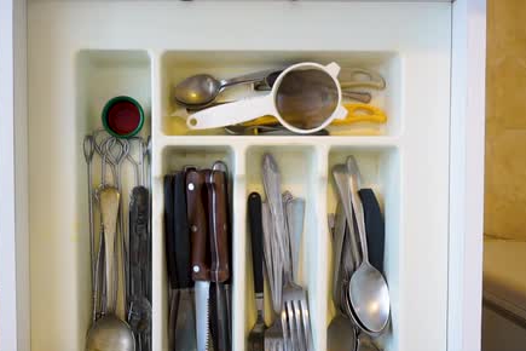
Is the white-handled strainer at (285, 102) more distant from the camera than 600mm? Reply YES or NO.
NO
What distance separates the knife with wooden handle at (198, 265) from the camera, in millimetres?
449
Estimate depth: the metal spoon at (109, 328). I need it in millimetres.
460
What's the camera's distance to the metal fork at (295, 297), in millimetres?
479
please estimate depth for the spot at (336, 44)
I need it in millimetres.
434
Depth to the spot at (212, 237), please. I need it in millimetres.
454
